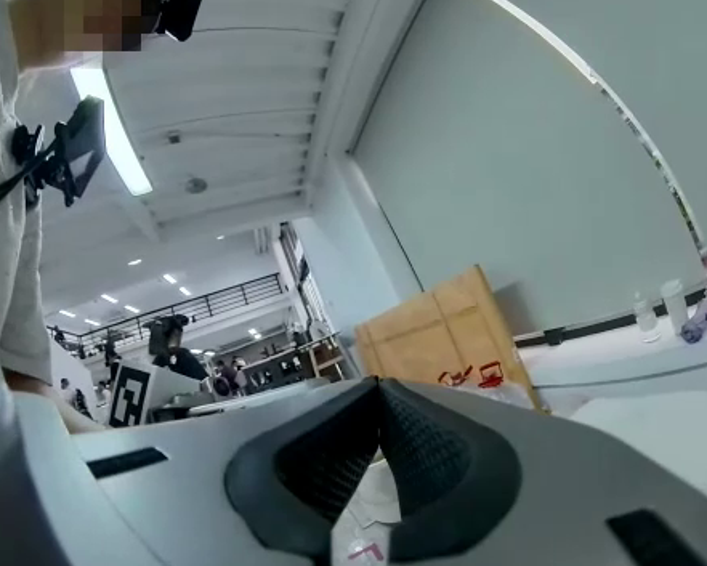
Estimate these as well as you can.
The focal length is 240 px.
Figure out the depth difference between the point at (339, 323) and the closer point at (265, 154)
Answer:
5.0 ft farther.
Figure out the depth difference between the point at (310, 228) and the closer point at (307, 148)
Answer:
3.9 ft farther.
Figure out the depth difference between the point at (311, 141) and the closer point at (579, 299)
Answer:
4.9 ft farther.
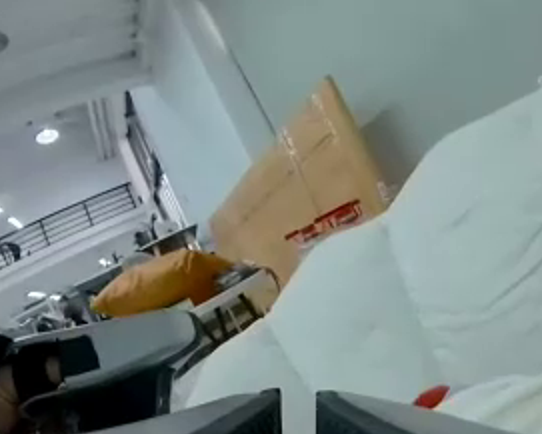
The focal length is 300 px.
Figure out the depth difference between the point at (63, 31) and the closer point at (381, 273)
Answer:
6.1 ft farther.
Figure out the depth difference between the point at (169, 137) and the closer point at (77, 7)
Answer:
4.2 ft farther.
